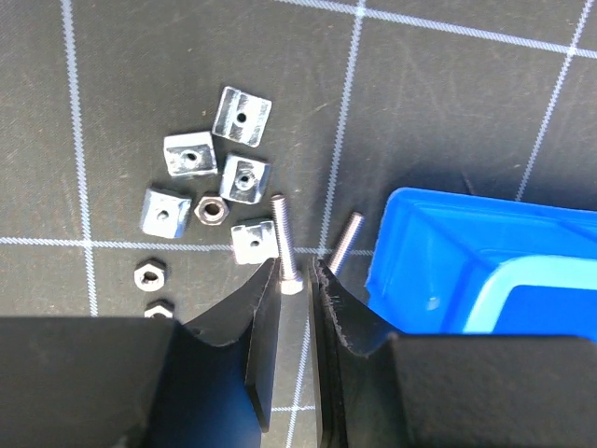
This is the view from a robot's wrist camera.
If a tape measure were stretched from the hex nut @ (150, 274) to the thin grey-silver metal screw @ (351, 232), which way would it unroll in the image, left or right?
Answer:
right
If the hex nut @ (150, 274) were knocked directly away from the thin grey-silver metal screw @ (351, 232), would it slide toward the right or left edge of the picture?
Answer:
left
